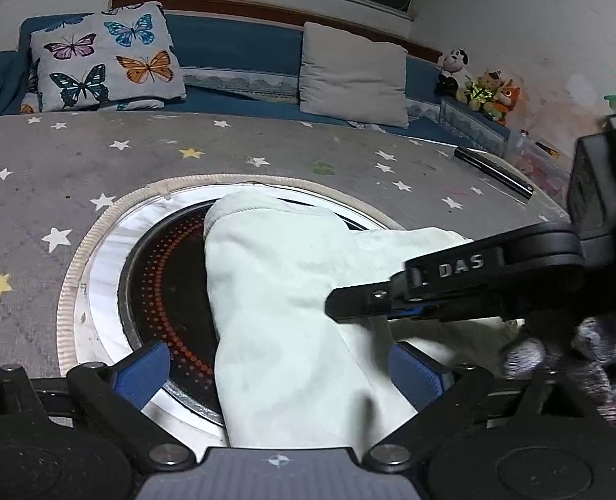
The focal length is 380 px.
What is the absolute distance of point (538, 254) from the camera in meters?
0.13

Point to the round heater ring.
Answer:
(93, 263)

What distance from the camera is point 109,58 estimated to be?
3.871 feet

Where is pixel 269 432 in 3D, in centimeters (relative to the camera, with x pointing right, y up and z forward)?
(-1.6, -8.1, 15.3)

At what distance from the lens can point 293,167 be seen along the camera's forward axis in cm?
41.6

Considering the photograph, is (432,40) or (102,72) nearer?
(102,72)

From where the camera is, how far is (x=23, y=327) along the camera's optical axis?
0.571 feet

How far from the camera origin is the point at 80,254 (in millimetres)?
235

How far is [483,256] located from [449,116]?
213.1 cm

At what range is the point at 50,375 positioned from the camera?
6.28 inches

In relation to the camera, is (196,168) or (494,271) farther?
(196,168)

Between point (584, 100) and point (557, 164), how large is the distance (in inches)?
17.23

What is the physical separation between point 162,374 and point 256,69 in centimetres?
182.4

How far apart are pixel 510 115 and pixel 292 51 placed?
1.22 meters

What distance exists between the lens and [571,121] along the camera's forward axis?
143.2cm

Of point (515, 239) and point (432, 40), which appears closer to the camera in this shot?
point (515, 239)

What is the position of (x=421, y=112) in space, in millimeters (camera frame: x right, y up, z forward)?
(674, 799, 2045)

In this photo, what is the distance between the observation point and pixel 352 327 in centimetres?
19.9
